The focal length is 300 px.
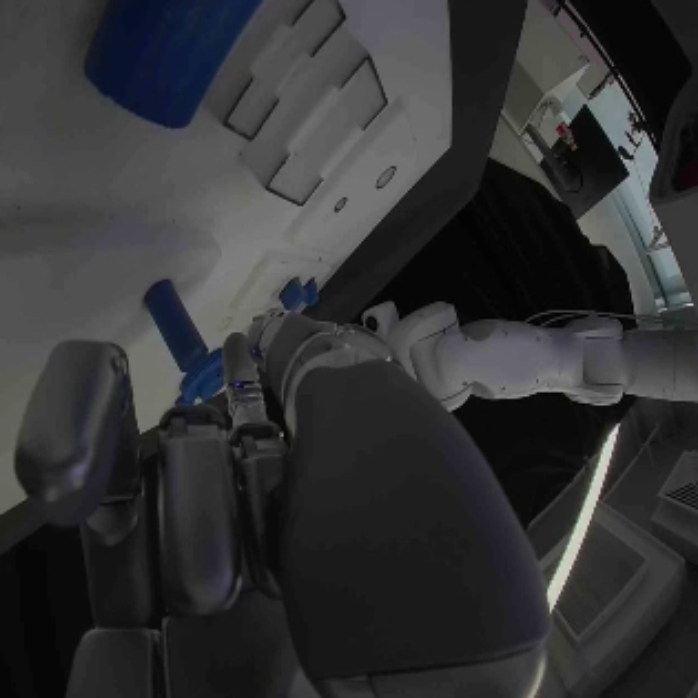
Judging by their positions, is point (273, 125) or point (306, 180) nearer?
point (273, 125)

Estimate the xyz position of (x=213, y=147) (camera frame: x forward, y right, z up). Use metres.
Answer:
(0.117, -0.058, 0.075)

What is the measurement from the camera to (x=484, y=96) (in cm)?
26.7

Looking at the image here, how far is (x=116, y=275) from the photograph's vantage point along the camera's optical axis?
103 millimetres

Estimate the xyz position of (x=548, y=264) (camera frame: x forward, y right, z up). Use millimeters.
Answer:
(1309, 988, 358)

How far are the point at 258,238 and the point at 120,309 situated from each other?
0.10 metres

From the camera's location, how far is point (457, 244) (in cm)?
123.6

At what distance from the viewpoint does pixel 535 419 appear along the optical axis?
1.30 m

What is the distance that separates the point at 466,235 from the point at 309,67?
1.31 meters

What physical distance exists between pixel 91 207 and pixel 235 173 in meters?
0.07

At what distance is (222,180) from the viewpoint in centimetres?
13.5

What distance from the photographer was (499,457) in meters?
1.30

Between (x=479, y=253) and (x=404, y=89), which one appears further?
(x=479, y=253)

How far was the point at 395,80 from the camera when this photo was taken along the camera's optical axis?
0.533 feet

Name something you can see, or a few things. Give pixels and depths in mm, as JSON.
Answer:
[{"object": "slim blue peg", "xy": [178, 333], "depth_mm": 127}]

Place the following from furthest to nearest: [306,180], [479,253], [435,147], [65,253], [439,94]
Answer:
[479,253] → [435,147] → [439,94] → [306,180] → [65,253]

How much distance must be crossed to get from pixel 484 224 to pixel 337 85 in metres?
1.36

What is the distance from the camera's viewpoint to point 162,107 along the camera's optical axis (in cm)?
6.0
